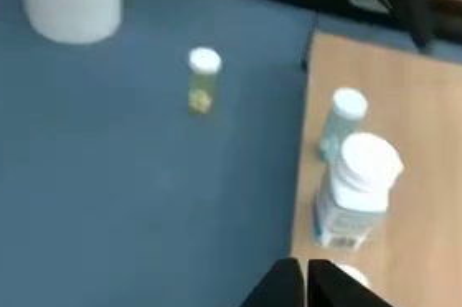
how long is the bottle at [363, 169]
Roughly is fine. 85 millimetres
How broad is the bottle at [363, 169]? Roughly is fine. 45 millimetres
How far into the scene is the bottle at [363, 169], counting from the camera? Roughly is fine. 335 millimetres
